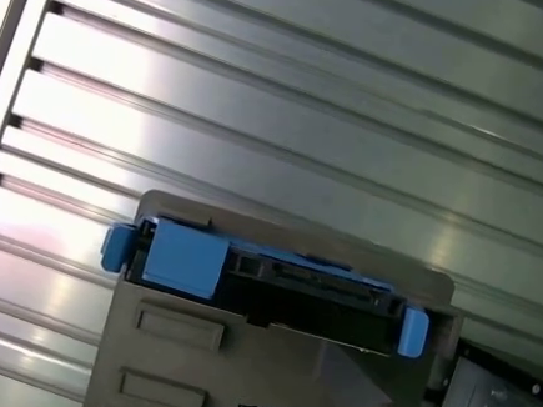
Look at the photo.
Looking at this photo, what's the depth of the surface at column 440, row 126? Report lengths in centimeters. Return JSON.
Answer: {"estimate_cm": 34.8}
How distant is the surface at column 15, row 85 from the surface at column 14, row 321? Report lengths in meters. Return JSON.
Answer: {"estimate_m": 0.157}
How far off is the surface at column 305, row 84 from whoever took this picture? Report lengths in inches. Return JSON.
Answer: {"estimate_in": 13.3}
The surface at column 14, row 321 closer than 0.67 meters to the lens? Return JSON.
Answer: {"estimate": true}
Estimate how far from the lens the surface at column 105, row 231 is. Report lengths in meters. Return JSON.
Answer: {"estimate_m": 0.321}
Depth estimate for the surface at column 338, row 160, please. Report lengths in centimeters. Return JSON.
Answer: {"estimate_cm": 33.9}
